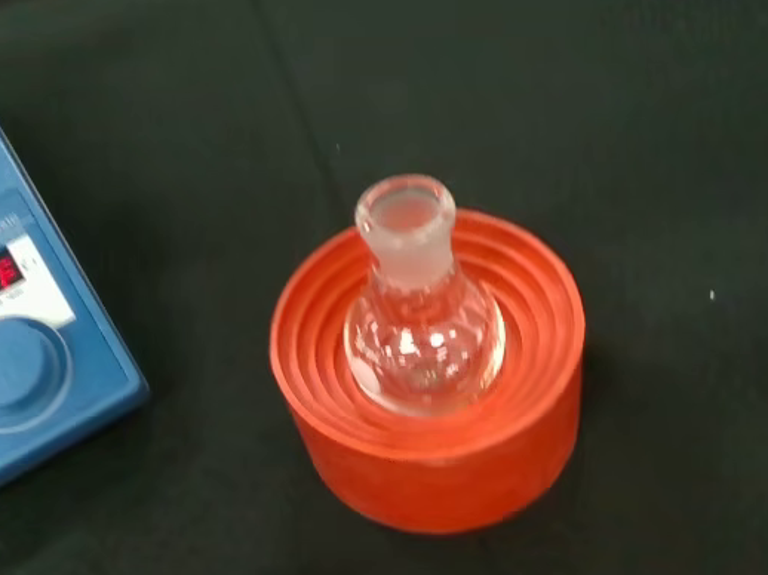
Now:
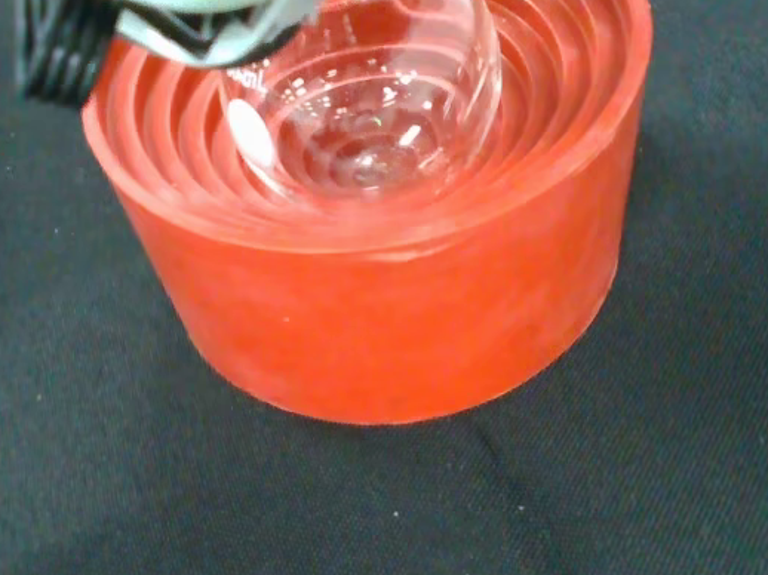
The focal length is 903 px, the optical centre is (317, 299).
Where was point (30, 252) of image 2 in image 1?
[218, 394]
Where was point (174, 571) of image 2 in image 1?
out of view
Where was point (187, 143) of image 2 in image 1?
[323, 361]
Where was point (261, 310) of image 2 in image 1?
[362, 474]
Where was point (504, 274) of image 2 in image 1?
[494, 468]
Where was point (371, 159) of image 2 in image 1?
[427, 385]
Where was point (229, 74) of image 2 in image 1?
[350, 337]
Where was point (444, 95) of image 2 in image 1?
[469, 356]
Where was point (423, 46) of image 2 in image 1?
[459, 330]
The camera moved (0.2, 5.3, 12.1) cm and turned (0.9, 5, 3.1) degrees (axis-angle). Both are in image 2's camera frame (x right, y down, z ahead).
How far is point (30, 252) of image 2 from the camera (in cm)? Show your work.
Match in image 1: (218, 394)
Lens distortion: small
With the camera's turn undone = (218, 394) rotated by (-0.9, -5, -3.1) degrees = (143, 417)
Parallax in y = 417 - 252 = 165 px
Pixels from centre = 417 - 299 = 118 px
Depth = (focal length × move down - pixels from centre × move ahead) / parallax = (903 × 5.3 - 118 × 12.1) / 165 = (4785.9 - 1427.8) / 165 = 3358.1 / 165 = 20.4 cm
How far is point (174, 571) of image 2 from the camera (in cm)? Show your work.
Match in image 1: out of view, so can't triangulate
Depth ≈ 15.3 cm
